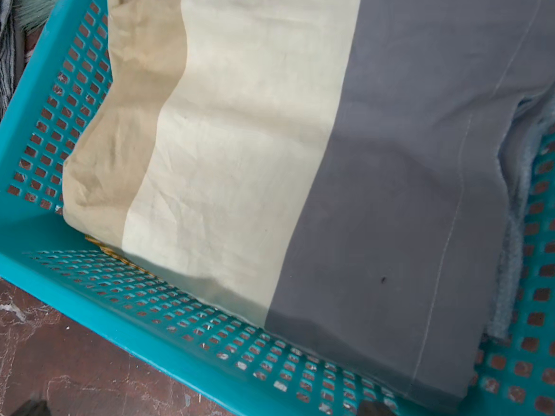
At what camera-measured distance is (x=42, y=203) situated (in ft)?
0.765

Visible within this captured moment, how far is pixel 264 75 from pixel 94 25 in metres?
0.165

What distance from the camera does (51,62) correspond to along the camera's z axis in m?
0.232

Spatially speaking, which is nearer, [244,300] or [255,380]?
[255,380]

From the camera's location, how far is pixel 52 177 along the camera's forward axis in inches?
9.55

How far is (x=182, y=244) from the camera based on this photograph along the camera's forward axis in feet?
0.685

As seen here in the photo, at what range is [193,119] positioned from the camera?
0.227 metres

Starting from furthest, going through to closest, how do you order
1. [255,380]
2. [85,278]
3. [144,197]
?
1. [144,197]
2. [85,278]
3. [255,380]

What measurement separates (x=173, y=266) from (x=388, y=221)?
0.137 metres

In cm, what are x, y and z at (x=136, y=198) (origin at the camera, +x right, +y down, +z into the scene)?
(-10.1, -0.6, 21.3)

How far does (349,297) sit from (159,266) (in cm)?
12.3

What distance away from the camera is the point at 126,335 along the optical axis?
151mm

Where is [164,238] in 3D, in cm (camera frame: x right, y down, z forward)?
(-7.8, 2.0, 20.8)

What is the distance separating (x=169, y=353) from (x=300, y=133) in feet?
0.508

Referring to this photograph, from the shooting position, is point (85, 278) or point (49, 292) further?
point (85, 278)

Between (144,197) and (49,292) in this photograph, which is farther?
(144,197)

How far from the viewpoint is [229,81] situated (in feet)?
0.769

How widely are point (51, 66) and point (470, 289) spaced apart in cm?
31.7

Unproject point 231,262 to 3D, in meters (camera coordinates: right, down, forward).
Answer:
(-0.031, 0.033, 0.207)

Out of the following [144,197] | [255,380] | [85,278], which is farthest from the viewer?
[144,197]

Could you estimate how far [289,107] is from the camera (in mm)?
231

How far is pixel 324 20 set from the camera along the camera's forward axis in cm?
23.0

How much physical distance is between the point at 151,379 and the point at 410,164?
0.243m
